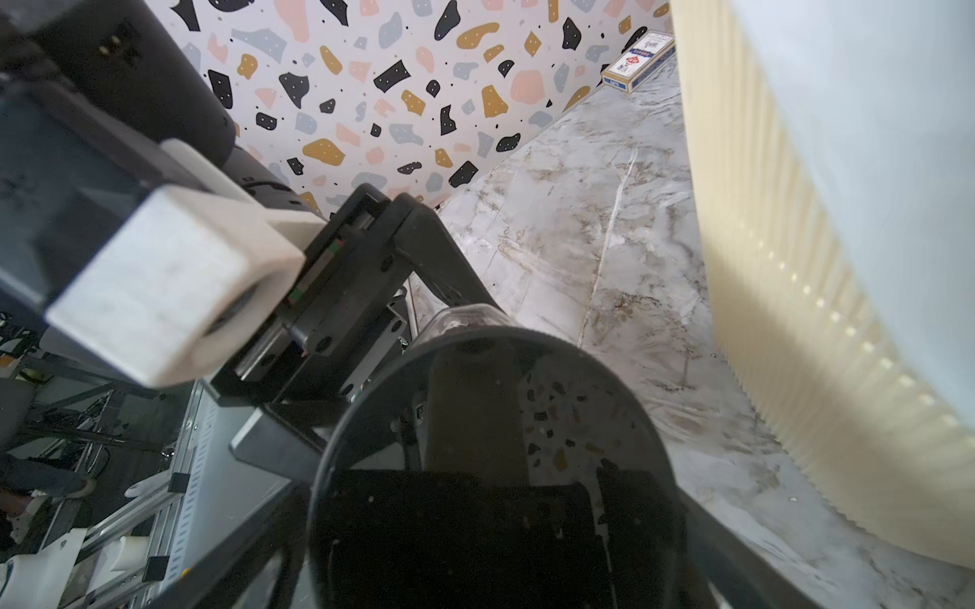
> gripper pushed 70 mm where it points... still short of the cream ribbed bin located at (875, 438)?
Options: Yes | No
No
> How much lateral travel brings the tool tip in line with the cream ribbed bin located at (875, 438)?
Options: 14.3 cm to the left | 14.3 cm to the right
14.3 cm to the right
